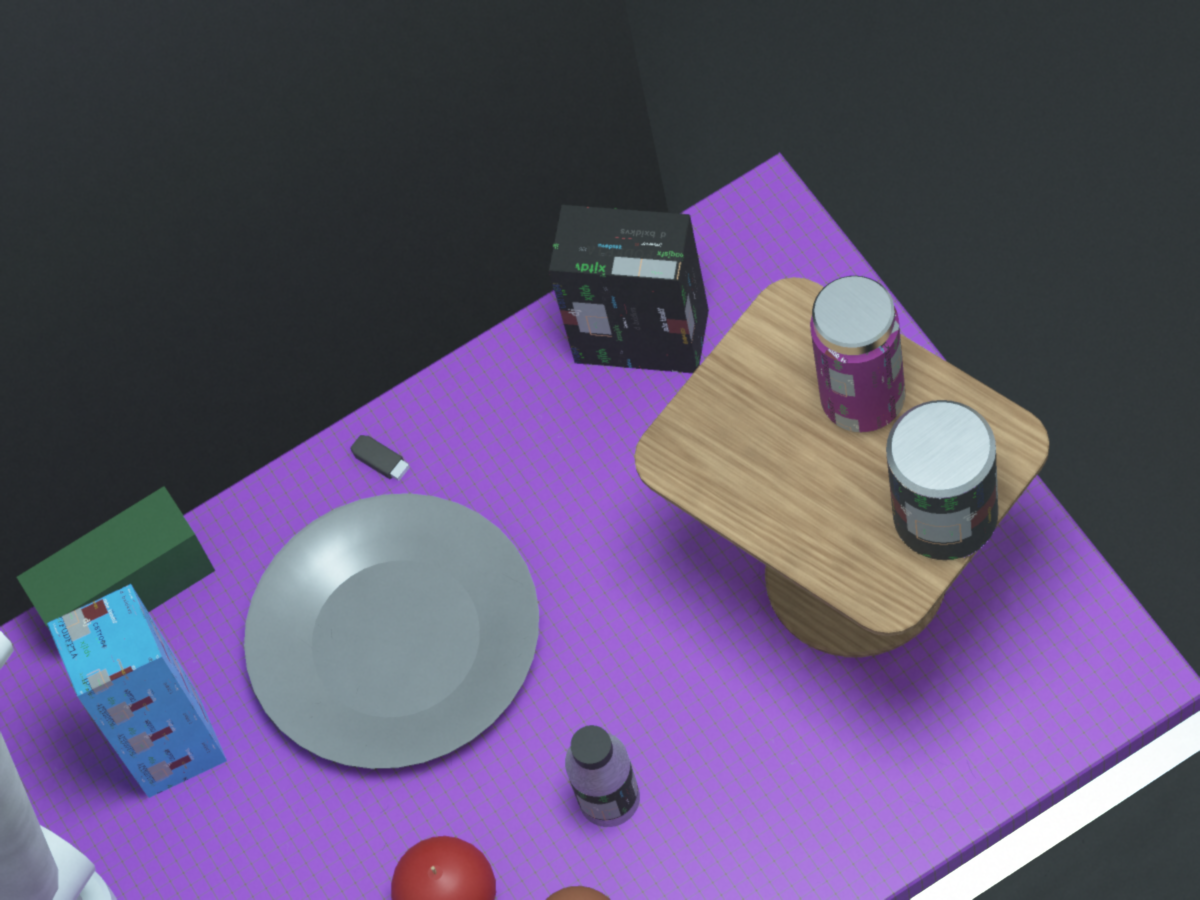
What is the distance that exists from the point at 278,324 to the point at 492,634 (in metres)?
0.61

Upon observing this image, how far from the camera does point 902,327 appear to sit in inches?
102.69

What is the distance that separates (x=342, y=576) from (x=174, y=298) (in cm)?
45.0

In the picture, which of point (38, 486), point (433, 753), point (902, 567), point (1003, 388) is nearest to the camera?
point (902, 567)

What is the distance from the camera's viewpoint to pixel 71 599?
2514 millimetres

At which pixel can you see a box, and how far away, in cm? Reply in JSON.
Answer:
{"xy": [137, 691], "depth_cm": 235.5}

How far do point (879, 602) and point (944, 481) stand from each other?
4.99 inches

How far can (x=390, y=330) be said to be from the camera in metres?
3.15

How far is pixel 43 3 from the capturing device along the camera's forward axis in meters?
2.50

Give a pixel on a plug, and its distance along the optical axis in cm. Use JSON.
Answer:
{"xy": [379, 457], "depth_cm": 260.1}

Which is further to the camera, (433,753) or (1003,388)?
(1003,388)

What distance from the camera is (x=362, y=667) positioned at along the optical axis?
8.296 ft

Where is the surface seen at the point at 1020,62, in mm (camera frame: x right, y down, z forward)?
(482, -445, 3721)

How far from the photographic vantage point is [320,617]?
8.375 ft

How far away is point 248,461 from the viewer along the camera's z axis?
3.19 m

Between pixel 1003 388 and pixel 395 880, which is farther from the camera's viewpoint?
pixel 1003 388

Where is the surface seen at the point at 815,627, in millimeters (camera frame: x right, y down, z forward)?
(166, 136, 2491)

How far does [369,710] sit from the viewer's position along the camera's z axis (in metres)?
2.51

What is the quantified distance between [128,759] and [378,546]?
10.70 inches
